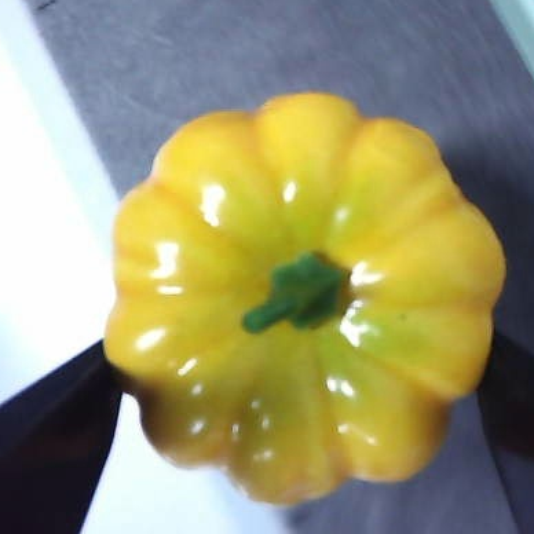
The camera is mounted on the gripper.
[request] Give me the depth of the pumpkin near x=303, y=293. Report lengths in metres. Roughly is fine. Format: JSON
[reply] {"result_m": 0.10}
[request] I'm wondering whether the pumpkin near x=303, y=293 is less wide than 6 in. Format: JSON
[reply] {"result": true}
